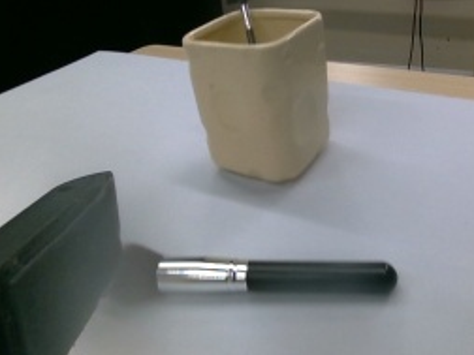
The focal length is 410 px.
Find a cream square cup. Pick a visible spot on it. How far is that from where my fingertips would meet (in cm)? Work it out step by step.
Where the fingertips would meet: pixel (308, 182), depth ≈ 11.2 cm
Cream square cup: pixel (260, 89), depth ≈ 25.8 cm
Forward = object depth - fingertip depth = 25.8 - 11.2 = 14.6 cm
Right of the fingertips ≈ -1.8 cm
Down from the fingertips ≈ -5.0 cm
Total distance = sqrt(forward^2 + right^2 + down^2) = sqrt(14.6^2 + (-1.8)^2 + (-5.0)^2) = 15.5 cm
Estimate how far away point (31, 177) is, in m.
0.363
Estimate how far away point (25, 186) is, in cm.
35.0
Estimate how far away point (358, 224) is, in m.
0.261
